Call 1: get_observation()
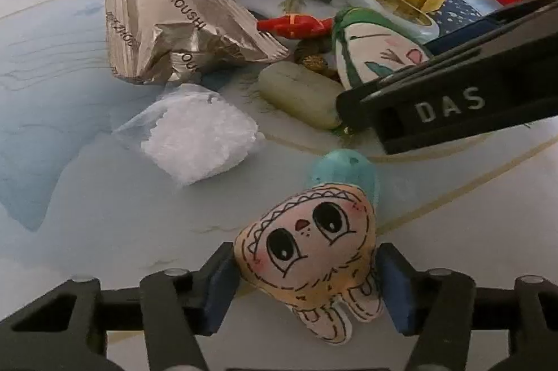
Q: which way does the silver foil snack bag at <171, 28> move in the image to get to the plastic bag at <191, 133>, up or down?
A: down
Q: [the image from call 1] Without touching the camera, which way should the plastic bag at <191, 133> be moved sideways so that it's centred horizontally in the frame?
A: right
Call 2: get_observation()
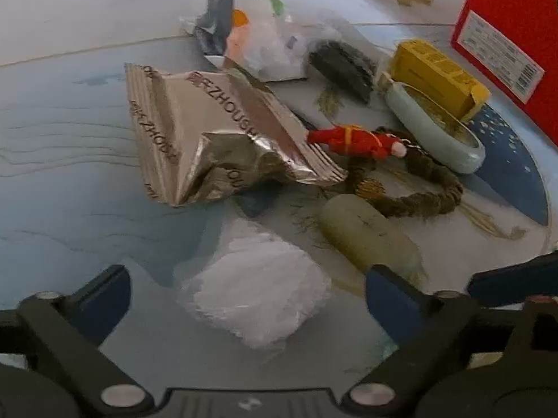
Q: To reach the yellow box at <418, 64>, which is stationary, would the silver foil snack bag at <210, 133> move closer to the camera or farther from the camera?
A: farther
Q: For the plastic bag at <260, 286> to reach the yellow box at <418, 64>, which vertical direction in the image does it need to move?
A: up
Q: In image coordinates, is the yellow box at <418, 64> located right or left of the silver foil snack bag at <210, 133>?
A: right
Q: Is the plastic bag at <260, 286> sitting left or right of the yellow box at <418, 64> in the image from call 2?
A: left
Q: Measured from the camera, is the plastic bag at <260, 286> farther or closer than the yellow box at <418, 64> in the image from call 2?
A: closer
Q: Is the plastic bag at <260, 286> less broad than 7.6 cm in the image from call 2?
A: Yes
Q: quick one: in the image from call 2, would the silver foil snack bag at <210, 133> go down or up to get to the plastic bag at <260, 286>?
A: down
